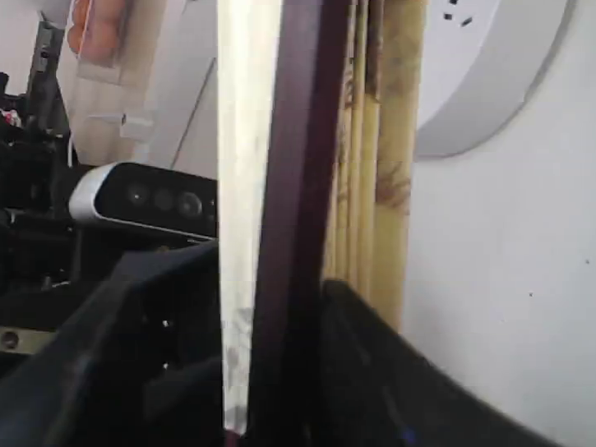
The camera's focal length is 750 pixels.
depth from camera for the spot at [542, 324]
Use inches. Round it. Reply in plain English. That's 11 in.
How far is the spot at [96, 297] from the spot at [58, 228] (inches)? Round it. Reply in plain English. That's roughly 46 in.
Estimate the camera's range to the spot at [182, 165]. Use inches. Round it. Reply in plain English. The spot at [182, 165] sits about 29 in away.
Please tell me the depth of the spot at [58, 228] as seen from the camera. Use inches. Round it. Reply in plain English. Approximately 48 in.
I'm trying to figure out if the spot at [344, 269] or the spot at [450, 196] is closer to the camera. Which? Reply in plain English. The closer one is the spot at [344, 269].
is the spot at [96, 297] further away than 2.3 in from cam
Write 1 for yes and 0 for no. 1
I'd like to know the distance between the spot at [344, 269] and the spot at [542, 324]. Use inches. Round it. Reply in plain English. I get 7 in.
